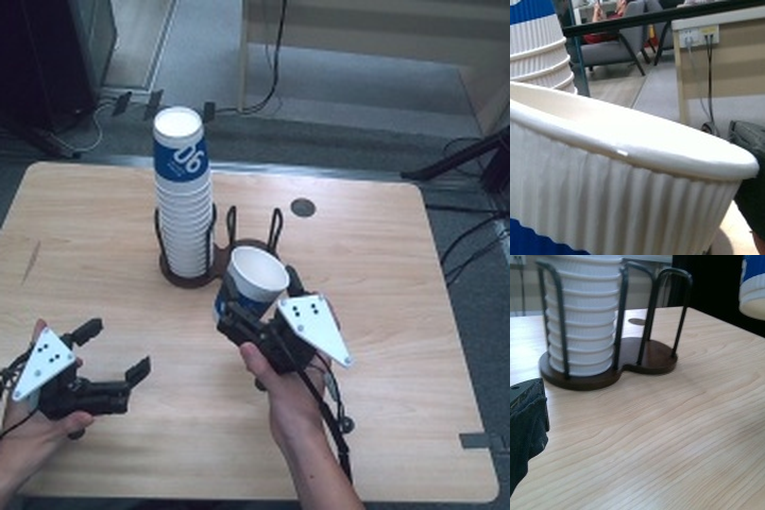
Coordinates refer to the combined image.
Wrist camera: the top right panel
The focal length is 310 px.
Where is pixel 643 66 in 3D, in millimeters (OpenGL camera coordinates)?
(61, 734, -3730)

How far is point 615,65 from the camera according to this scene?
401.9 centimetres

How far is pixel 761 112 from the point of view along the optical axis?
2199 mm

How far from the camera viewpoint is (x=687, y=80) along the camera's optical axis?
1557 mm

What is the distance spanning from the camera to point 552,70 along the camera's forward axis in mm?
222

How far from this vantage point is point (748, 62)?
1493 mm

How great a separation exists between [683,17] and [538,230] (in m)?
1.103

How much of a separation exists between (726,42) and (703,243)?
1501 millimetres

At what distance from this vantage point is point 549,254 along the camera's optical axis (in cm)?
5.9

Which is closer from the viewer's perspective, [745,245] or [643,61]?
[745,245]

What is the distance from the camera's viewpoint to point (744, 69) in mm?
1507

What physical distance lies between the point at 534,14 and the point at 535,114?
179 millimetres

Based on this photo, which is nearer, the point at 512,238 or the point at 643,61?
the point at 512,238

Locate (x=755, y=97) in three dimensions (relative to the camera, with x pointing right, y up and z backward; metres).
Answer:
(0.850, 0.224, -2.436)

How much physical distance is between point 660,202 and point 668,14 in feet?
3.585

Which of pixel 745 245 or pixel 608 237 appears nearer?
pixel 608 237

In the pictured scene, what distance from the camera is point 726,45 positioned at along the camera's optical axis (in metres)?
1.472

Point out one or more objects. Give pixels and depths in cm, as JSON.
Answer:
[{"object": "cup", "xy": [591, 220], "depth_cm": 5.7}]
